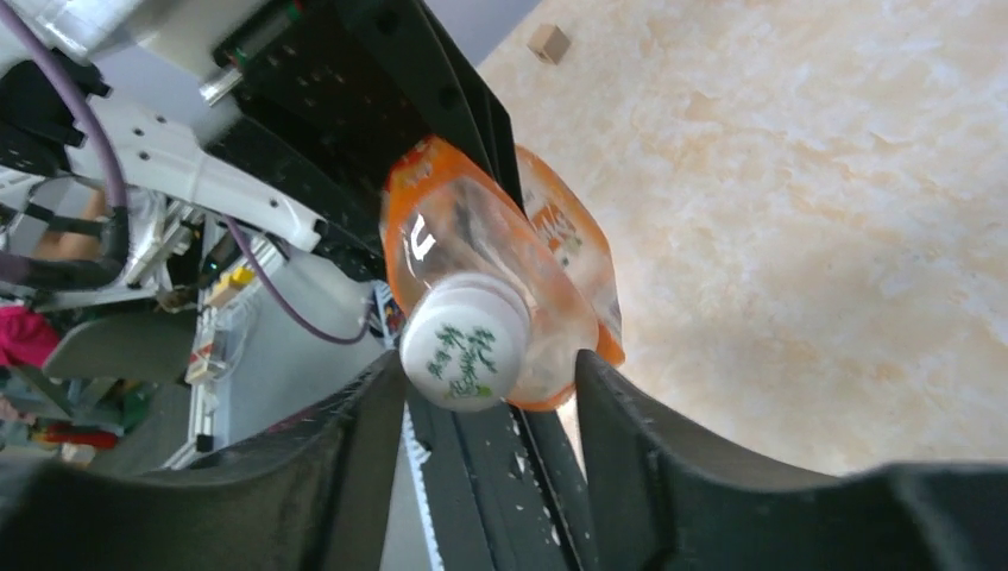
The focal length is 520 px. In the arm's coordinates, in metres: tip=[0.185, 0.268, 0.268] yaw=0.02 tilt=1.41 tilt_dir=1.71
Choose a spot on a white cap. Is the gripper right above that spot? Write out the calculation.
White cap: pixel (467, 333)
Going straight down, the gripper lands at: (490, 359)
Offset right in the picture ≈ 0.014 m, after correcting for the viewing angle (in raw pixels, the point is left of the landing spot)
Offset up in the picture ≈ -0.005 m, after correcting for the viewing angle (in raw pixels, the point is above the landing spot)
Picture right, in the arm's axes = (cos(yaw), sin(yaw)) = (cos(0.02), sin(0.02)) = (1.000, 0.020)
Picture up, in the arm's axes = (-sin(yaw), cos(yaw)) = (-0.020, 1.000)
Move = offset right × picture right + offset up × picture up = 0.014 × (1.000, 0.020) + (-0.005) × (-0.020, 1.000) = (0.014, -0.005) m
Target = tip + move = (0.185, 0.268) + (0.014, -0.005) = (0.199, 0.263) m
Distance to move = √(0.014² + (-0.005)²) = 0.015 m
Lined up (within 0.02 m)? 0.015 < 0.02, so yes
